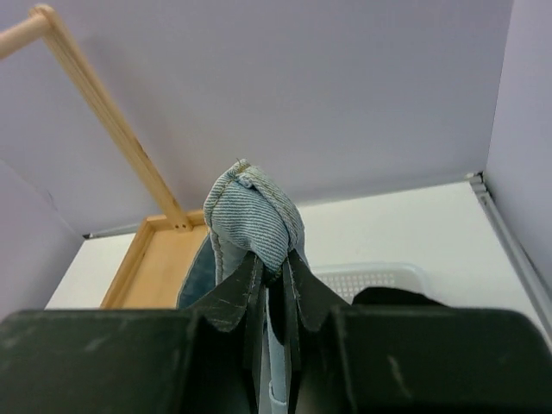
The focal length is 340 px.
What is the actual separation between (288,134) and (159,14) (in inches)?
13.76

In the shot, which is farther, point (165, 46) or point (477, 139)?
point (477, 139)

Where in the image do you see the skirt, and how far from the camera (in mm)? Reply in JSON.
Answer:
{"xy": [255, 216], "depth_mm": 129}

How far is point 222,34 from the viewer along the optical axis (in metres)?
0.638

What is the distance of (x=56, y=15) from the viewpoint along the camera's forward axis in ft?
1.930

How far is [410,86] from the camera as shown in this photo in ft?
2.240

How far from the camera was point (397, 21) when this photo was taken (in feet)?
1.968

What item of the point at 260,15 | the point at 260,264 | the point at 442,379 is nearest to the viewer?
the point at 442,379

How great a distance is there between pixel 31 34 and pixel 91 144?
32.2 centimetres

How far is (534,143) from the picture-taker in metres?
0.579

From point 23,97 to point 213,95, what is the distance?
1.441 ft

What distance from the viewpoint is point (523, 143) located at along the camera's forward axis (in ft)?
2.017

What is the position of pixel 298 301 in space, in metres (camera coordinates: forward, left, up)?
(0.086, -0.006, -0.024)

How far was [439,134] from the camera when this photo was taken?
0.755 meters

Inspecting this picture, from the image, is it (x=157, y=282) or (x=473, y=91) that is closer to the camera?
(x=473, y=91)

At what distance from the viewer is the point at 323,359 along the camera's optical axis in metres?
0.046

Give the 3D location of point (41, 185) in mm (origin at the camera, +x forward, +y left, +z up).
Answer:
(958, 663, 57)

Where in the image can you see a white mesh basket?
(366, 280)

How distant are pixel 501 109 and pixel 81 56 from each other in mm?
827
